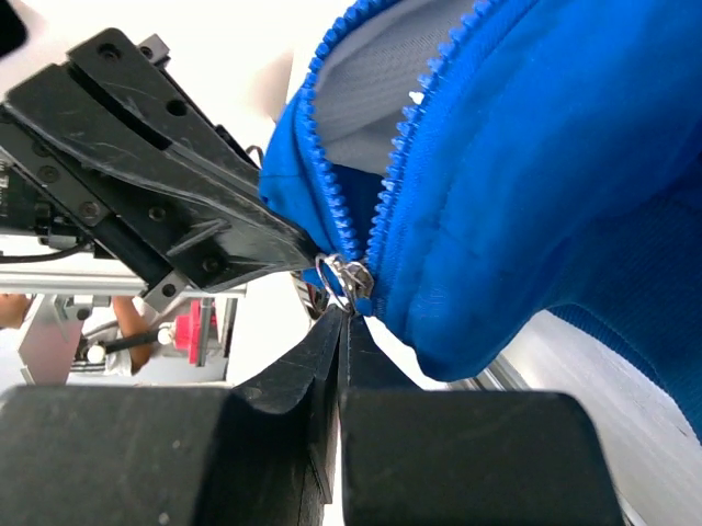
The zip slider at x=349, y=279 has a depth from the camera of 12.2 centimeters.
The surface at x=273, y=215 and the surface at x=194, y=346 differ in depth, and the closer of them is the surface at x=273, y=215.
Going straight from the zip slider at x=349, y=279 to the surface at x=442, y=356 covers 3.3 centimeters.
